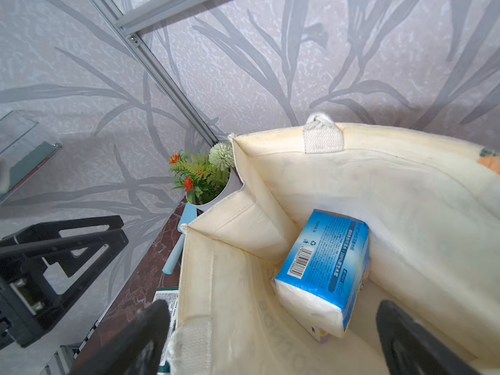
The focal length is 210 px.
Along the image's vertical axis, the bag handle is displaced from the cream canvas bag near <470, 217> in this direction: up.
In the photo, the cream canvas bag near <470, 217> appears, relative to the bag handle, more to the right.
